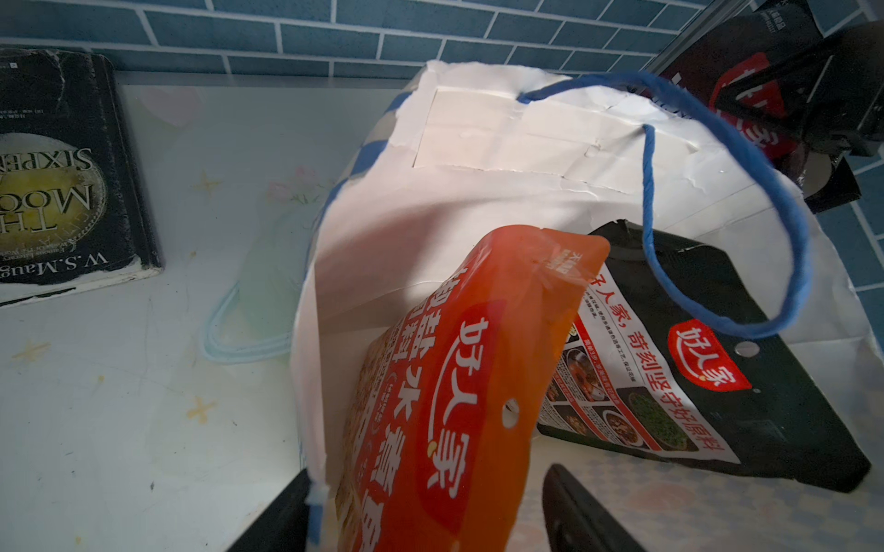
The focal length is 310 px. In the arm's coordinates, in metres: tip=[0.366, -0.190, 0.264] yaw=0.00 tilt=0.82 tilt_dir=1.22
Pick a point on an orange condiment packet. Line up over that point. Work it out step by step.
Orange condiment packet: at (455, 382)
Spot straight below the gripper: (432, 471)
Error right in the picture ≈ 0.009 m
Error up in the picture ≈ 0.025 m
Picture right, in the arm's axes = (cos(yaw), sin(yaw)) = (cos(0.00), sin(0.00)) = (1.000, 0.000)
Picture up, in the arm's axes = (-sin(yaw), cos(yaw)) = (0.000, 1.000)
Move = error right × picture right + error up × picture up = 0.009 × (1.000, 0.000) + 0.025 × (0.000, 1.000) = (0.009, 0.025) m
Goal = tip + move = (0.366, -0.190) + (0.009, 0.025) = (0.375, -0.165) m
Distance to move = √(0.009² + 0.025²) = 0.027 m
Lined up before the move (within 0.02 m)? 0.027 ≥ 0.02, so no
